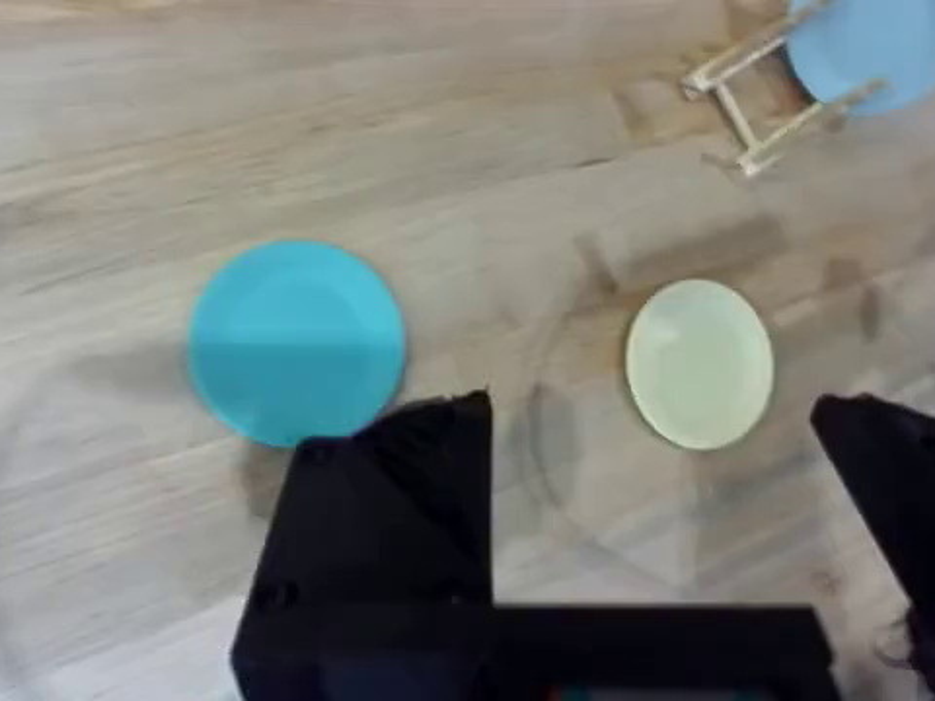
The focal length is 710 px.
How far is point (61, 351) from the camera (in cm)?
35.9
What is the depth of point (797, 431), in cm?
50.7
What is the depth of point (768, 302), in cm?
50.9
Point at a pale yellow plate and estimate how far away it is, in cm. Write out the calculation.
Position in the image: (700, 361)
Edges: (699, 281), (699, 448)
Apparent size = 448 - 281 = 167 px
Actual size: about 11.4 cm
Distance = focal length * actual size / apparent size = 710 * 11.4 / 167 = 48.5 cm
